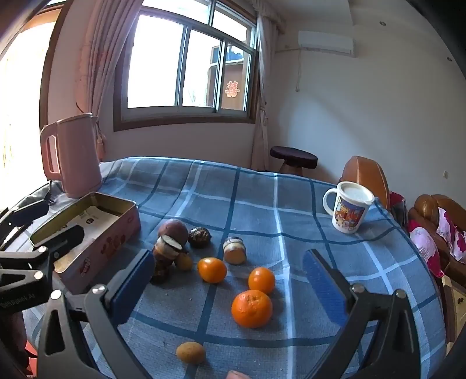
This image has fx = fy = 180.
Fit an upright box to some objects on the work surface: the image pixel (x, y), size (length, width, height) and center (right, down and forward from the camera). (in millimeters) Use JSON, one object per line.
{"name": "orange tangerine", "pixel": [252, 308], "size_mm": [43, 38, 33], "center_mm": [21, 137, 164]}
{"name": "small brown potato", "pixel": [183, 262], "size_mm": [23, 17, 22], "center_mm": [-69, 104, 229]}

